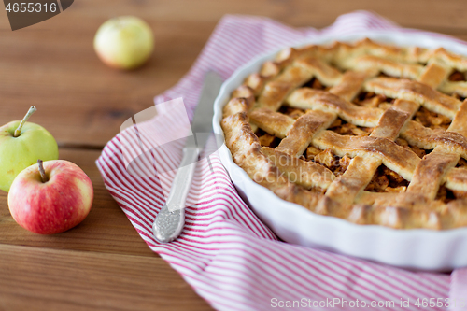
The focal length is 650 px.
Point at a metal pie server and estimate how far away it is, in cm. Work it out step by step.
Location: (188, 164)
Edge pixels: (163, 241), (216, 73)
Size in pixels = √((216 - 163)² + (241 - 73)²) = 176 px
Actual size ≈ 15.0 cm
Depth = focal length × actual size / size in pixels = 650 × 15.0 / 176 = 55.4 cm
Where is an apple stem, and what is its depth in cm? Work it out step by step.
Location: (24, 120)
Edge pixels: (14, 136), (35, 106)
Size in pixels = √((35 - 14)² + (136 - 106)²) = 37 px
Actual size ≈ 3.0 cm
Depth = focal length × actual size / size in pixels = 650 × 3.0 / 37 = 52.7 cm
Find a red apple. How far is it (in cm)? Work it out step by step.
Location: (50, 197)
Edge pixels: (9, 207), (91, 186)
Size in pixels = √((91 - 9)² + (207 - 186)²) = 85 px
Actual size ≈ 6.4 cm
Depth = focal length × actual size / size in pixels = 650 × 6.4 / 85 = 48.9 cm
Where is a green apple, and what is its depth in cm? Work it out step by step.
Location: (124, 42)
Edge pixels: (94, 44), (153, 40)
Size in pixels = √((153 - 94)² + (44 - 40)²) = 59 px
Actual size ≈ 6.6 cm
Depth = focal length × actual size / size in pixels = 650 × 6.6 / 59 = 72.7 cm
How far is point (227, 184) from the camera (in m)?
0.514
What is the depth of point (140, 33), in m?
0.733
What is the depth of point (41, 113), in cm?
66.1
